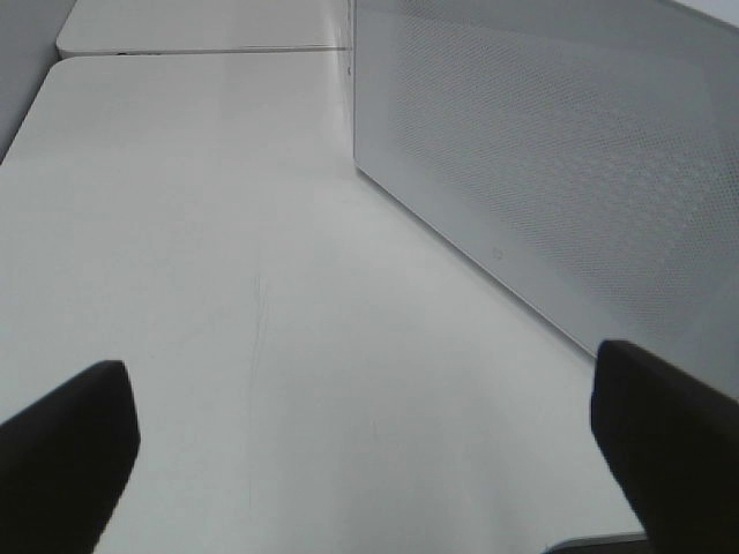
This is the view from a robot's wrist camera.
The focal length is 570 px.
camera-to-point at (584, 21) distance = 0.299m
the point at (400, 185)/the point at (540, 342) closer to camera = the point at (540, 342)
the point at (269, 210) vs the point at (226, 314) closest = the point at (226, 314)
the point at (523, 212) depth from viewpoint = 0.403m
estimated depth of the point at (512, 436) = 0.387m
distance between the point at (584, 21) and the point at (226, 314) = 0.319m
